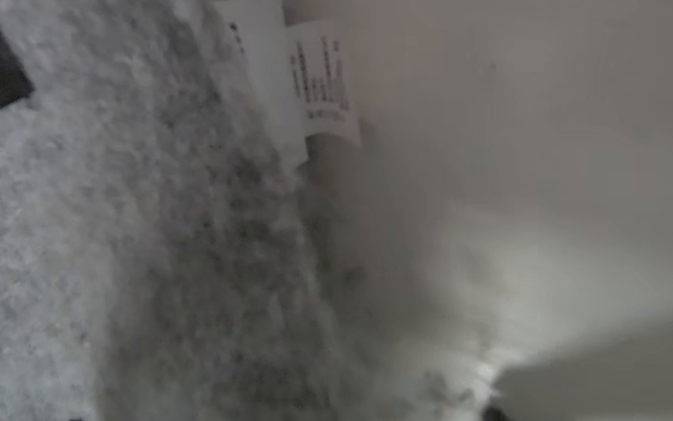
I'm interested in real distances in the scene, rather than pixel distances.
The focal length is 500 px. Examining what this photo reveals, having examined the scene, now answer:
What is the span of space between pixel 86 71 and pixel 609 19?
8.1 centimetres

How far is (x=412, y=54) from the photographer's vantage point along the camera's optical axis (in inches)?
3.58

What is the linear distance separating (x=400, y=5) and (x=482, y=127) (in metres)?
0.025

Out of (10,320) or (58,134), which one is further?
(10,320)

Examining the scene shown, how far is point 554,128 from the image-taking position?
0.086 metres

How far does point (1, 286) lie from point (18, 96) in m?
0.044

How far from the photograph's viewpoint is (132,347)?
9.9cm

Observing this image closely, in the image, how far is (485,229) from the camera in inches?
3.76

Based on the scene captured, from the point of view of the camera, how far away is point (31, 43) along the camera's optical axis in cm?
7.7

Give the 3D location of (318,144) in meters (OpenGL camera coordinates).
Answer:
(-0.004, 0.013, -0.104)

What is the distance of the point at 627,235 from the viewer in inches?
3.40

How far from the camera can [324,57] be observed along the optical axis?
97 millimetres

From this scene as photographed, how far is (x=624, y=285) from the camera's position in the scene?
89 mm

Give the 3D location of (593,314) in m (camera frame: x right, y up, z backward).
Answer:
(0.042, -0.016, -0.092)

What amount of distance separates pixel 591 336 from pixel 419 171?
0.038 m

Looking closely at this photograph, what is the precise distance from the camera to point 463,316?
0.335 ft

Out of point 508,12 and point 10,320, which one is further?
point 10,320

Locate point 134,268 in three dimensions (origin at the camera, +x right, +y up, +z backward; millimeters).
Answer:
(-39, -10, -93)

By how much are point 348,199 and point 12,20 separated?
0.227 feet

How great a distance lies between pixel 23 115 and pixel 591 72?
9.6cm
